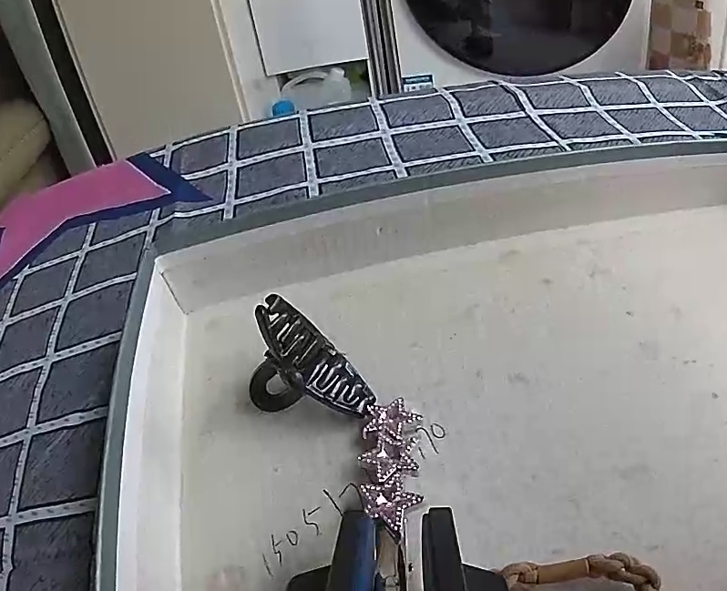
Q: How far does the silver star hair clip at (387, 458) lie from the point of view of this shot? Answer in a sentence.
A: It's 14.8 cm away.
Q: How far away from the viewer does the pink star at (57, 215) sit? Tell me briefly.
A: 31.9 cm or so.
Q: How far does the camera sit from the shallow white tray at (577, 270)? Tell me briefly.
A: Estimated at 20.1 cm.
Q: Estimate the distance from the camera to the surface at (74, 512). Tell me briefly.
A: Roughly 16.1 cm.
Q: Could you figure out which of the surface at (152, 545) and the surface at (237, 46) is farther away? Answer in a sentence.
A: The surface at (237, 46) is further.
